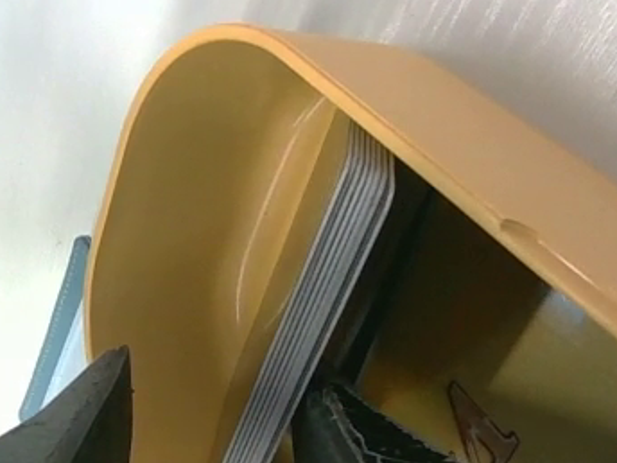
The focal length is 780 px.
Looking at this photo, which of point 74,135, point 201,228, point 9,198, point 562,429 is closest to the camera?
point 562,429

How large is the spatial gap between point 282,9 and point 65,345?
14.5 centimetres

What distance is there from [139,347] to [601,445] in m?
0.10

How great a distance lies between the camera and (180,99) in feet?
0.49

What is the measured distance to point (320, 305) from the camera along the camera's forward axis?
0.13 m

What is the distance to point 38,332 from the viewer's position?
0.30m

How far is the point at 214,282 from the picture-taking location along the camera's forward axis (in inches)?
7.29

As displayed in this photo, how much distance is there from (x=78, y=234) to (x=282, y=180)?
4.82 inches

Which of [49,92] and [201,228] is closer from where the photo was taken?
[201,228]

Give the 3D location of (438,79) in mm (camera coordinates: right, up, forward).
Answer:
(21, 25, 133)

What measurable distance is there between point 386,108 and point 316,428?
0.146 ft

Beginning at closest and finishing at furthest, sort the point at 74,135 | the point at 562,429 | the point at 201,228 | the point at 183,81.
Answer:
the point at 562,429 < the point at 183,81 < the point at 201,228 < the point at 74,135

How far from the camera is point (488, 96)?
14.3 cm

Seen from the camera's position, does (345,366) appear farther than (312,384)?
Yes

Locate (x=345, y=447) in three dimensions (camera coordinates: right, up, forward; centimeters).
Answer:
(0.4, -2.6, 9.4)

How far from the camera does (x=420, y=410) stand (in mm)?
142

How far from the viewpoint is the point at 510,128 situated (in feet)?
0.41

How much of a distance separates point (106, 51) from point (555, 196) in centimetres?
17.9

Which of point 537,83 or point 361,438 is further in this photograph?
point 537,83

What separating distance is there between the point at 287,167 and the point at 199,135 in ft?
0.07

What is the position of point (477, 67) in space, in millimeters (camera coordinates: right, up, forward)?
(30, 29, 144)

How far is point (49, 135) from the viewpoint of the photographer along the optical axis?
280 mm

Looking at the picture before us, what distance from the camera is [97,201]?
0.842 feet
